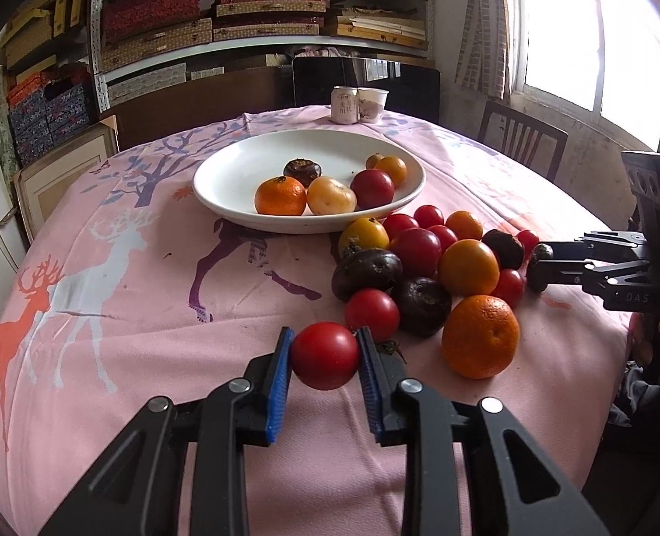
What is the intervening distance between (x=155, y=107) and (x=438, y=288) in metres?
1.335

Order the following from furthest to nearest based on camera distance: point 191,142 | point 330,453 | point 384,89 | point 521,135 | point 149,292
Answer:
point 384,89, point 521,135, point 191,142, point 149,292, point 330,453

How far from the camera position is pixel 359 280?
15.5 centimetres

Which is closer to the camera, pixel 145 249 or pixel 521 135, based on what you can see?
pixel 145 249

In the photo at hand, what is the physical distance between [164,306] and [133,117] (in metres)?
1.239

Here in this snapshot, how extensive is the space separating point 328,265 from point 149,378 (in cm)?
15.1

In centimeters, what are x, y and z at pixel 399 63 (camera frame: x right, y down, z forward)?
(40.0, -115.9, 116.4)

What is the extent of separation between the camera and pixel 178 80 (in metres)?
0.880

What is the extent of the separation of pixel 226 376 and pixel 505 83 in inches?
66.91

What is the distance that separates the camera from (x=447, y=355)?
127mm

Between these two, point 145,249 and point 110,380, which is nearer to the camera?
point 110,380

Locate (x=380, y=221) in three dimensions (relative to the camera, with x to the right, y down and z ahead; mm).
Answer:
(44, -40, 227)

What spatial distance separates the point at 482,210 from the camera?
28.2 centimetres

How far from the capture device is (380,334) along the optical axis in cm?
14.2

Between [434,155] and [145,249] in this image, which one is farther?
[434,155]

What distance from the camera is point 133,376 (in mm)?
124

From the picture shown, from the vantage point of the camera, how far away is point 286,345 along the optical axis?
0.102 metres

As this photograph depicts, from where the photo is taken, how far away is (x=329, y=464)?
0.330 ft

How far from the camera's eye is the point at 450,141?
1.543ft

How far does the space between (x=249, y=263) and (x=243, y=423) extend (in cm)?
15.7

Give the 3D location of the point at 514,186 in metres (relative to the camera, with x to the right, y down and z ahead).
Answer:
(0.301, -0.133, 0.349)

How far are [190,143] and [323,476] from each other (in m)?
0.617

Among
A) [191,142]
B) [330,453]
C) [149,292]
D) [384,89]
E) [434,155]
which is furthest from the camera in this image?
[384,89]
